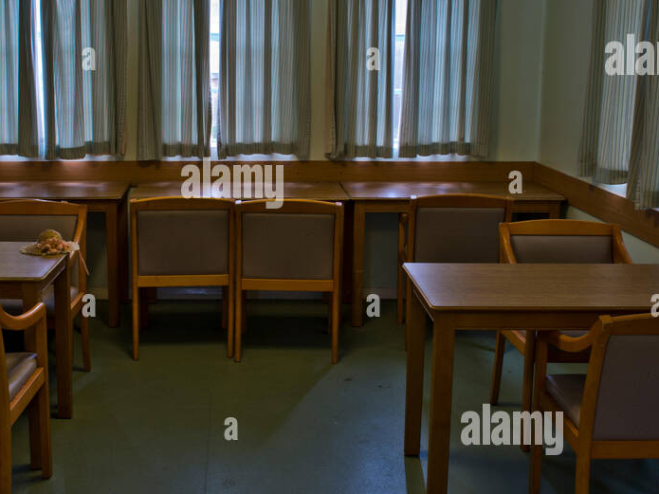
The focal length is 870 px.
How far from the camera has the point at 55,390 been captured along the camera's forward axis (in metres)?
4.00

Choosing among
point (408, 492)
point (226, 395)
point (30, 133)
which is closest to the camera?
point (408, 492)

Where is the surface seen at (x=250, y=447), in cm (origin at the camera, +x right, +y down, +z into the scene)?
(-32, 82, 357)

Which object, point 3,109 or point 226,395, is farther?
point 3,109

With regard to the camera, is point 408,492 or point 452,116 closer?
point 408,492

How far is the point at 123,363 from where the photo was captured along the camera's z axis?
175 inches

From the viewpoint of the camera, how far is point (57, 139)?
17.6ft

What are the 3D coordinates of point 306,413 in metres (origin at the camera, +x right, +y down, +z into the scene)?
(-0.11, 0.74, 3.93)

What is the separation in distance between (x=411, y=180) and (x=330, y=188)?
62cm

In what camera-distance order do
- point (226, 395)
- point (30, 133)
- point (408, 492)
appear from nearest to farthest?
point (408, 492) < point (226, 395) < point (30, 133)

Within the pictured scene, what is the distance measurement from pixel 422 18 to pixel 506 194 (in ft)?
4.07

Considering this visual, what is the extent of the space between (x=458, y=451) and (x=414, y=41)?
2.84 meters

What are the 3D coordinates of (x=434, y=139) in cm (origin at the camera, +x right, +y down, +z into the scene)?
(67, -69, 574)

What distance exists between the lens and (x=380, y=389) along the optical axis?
4.25 metres

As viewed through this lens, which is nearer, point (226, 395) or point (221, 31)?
point (226, 395)

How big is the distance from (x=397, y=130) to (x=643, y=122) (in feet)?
6.02

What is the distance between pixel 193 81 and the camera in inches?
214

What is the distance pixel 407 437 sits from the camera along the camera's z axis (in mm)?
3565

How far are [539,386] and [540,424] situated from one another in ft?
0.67

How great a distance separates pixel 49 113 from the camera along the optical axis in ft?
17.4

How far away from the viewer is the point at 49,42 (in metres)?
5.21

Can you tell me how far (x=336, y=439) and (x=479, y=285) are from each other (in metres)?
0.94

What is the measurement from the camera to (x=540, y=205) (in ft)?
17.5
